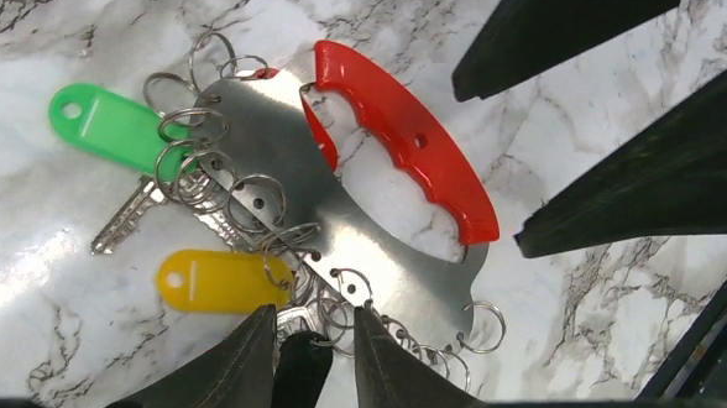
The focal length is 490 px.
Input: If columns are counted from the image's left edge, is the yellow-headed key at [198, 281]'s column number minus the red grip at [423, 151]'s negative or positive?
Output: negative
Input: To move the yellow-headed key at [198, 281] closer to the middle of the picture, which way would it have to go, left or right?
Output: right
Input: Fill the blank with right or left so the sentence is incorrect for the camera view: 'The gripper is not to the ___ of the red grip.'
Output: left
